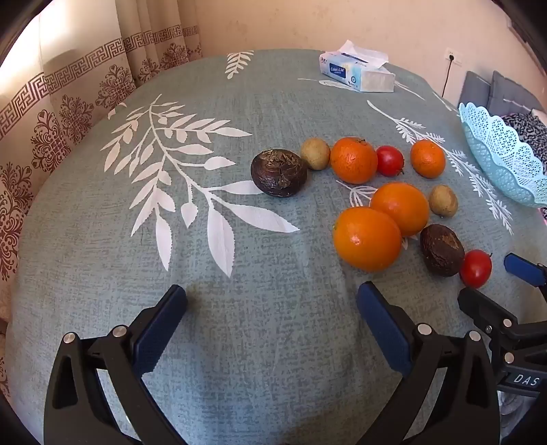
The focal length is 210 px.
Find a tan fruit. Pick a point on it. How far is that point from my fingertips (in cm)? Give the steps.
Where the fingertips would meet: pixel (270, 281), depth ≈ 13.1 cm
Tan fruit: pixel (314, 150), depth ≈ 15.4 cm
Ahead = object depth - fingertip depth = 15.4 - 13.1 = 2.3 cm
Right of the fingertips ≈ 3.4 cm
Down from the fingertips ≈ -9.3 cm
Distance = √(ahead² + right² + down²) = √(2.3² + 3.4² + (-9.3)²) = 10.2 cm
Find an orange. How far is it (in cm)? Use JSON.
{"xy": [367, 238], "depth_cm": 9.7}
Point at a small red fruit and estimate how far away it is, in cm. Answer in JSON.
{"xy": [390, 158], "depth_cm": 14.9}
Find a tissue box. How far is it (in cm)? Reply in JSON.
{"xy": [344, 68], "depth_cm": 26.9}
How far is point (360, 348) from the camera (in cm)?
8.9
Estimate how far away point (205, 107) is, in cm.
24.6
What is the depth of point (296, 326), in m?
0.099
